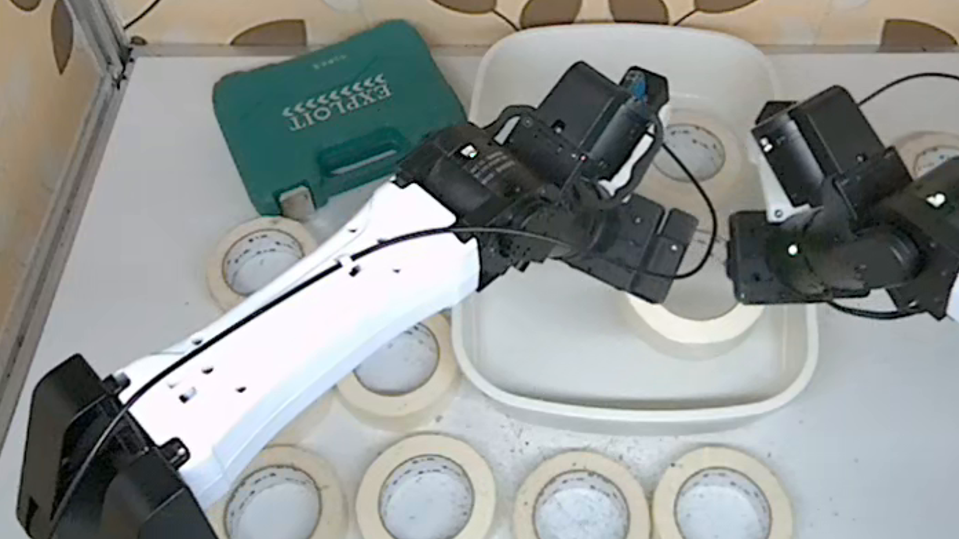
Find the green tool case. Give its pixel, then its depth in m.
(283, 121), 1.108 m
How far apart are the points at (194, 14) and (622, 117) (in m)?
0.796
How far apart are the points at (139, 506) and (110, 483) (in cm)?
1.8
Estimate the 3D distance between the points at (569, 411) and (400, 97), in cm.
42.5
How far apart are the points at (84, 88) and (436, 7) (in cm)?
45.1
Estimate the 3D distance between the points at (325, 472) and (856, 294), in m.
0.467
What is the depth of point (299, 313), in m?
0.487
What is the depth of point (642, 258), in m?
0.691
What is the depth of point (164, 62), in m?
1.249
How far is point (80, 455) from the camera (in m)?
0.480
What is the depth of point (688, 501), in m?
0.883
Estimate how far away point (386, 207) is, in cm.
53.1
